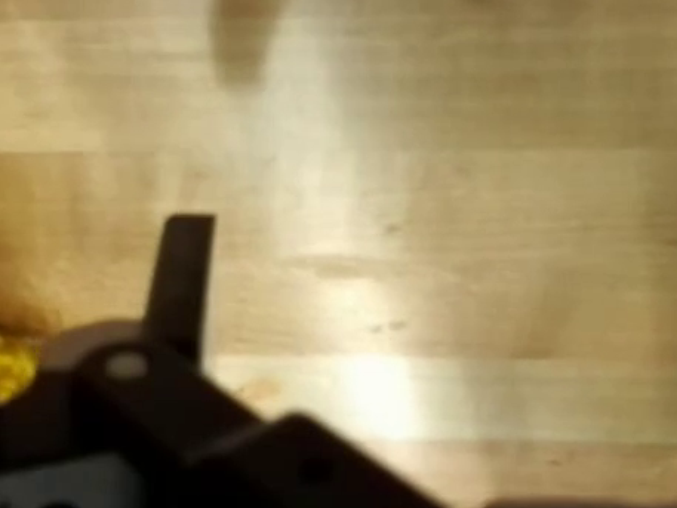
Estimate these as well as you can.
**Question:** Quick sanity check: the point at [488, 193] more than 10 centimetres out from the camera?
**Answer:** yes

